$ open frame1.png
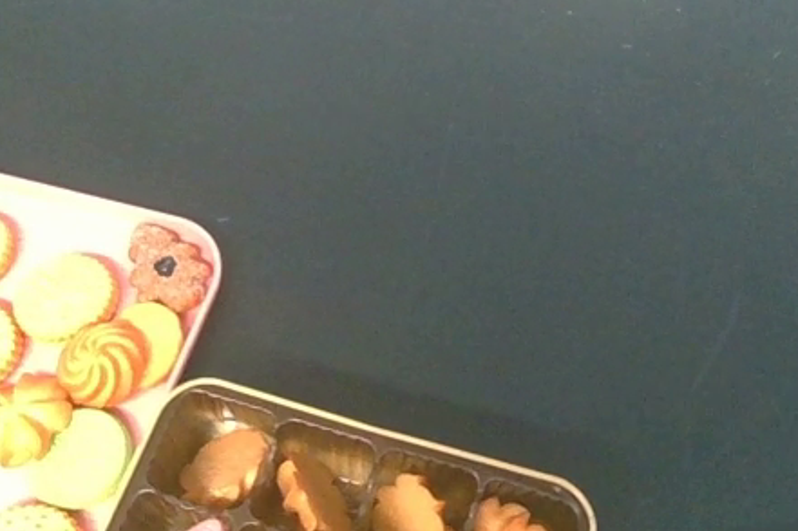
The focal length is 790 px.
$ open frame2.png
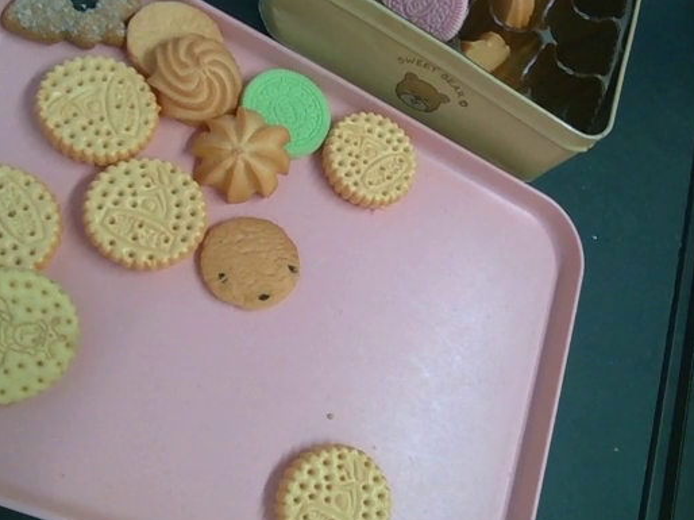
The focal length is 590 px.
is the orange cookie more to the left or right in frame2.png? left
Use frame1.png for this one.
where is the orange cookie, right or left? left
